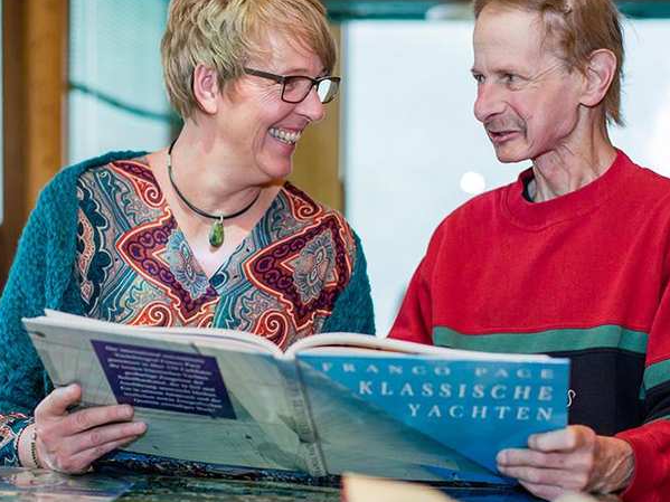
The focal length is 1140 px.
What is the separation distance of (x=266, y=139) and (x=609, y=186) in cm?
50

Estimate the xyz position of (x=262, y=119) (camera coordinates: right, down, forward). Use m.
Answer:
(-0.11, -0.19, 1.65)

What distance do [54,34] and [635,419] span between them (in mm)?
3128

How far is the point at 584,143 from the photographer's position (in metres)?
1.51

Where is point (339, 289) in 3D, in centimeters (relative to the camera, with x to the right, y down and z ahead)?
(1, 6, 172)

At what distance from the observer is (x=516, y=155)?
59.2 inches

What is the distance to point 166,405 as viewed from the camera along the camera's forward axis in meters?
1.20

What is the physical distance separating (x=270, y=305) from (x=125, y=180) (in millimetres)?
276

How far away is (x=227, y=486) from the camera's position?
4.04ft

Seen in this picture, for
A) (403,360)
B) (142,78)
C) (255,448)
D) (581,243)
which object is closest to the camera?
(403,360)

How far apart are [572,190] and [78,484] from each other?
743 millimetres

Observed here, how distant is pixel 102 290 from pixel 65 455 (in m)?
0.36

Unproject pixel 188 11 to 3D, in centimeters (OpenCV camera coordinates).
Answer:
(-21, -35, 168)

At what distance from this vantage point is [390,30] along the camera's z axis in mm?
6741

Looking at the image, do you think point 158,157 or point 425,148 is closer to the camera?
point 158,157

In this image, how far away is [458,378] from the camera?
1.04 meters

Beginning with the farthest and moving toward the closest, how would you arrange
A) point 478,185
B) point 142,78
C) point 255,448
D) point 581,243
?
point 478,185, point 142,78, point 581,243, point 255,448

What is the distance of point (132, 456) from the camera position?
4.73ft

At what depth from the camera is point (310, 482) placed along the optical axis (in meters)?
1.35

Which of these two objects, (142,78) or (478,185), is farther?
(478,185)

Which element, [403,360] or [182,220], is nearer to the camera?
[403,360]

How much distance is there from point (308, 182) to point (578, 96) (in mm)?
5160

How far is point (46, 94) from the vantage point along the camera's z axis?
4.04m
